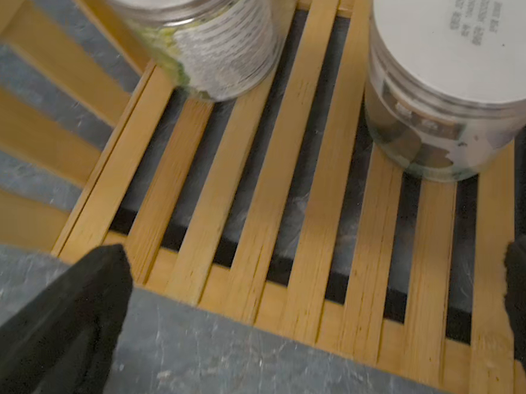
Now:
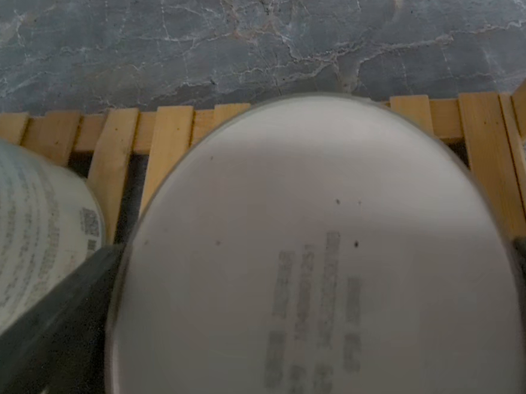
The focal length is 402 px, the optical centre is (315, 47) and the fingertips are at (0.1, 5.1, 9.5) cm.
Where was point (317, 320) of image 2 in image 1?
[477, 12]
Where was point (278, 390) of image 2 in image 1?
[456, 30]
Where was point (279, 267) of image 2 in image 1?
out of view
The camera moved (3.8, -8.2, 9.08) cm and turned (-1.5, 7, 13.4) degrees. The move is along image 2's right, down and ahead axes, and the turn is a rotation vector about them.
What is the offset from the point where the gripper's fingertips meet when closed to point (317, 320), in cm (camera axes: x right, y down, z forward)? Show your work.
Match in image 1: (477, 12)
Lens distortion: small
Without the rotation = (477, 12) rotated by (1.5, -7, -13.4) degrees = (410, -27)
Parallax in y = -27 − 320 = -347 px
Pixels from centre = -27 − 47 = -74 px
Depth = (focal length × move down − pixels from centre × move ahead) / parallax = (402 × (-8.2) − (-74) × 9.08) / (-347) = (-3296.4 − (-671.92)) / (-347) = -2624.48 / (-347) = 7.6 cm
Right of the camera ≈ 0.0 cm
Down from the camera ≈ 4.8 cm
Offset = (right, down, depth) − fingertips = (0.0, 4.8, 7.6) − (0.1, 5.1, 9.5) = (-0.1, -0.3, -1.9) cm
Would closing now pinch that exact spot? maybe
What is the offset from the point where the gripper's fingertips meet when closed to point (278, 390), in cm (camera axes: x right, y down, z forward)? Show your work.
Match in image 1: (456, 30)
Lens distortion: small
Without the rotation = (456, 30) rotated by (1.5, -7, -13.4) degrees = (395, -5)
Parallax in y = -5 − 390 = -395 px
Pixels from centre = -5 − 47 = -52 px
Depth = (focal length × move down − pixels from centre × move ahead) / parallax = (402 × (-8.2) − (-52) × 9.08) / (-395) = (-3296.4 − (-472.16)) / (-395) = -2824.24 / (-395) = 7.1 cm
Right of the camera ≈ -0.7 cm
Down from the camera ≈ 5.7 cm
Offset = (right, down, depth) − fingertips = (-0.7, 5.7, 7.1) − (0.1, 5.1, 9.5) = (-0.8, 0.6, -2.4) cm
Would closing now pinch that exact spot? yes
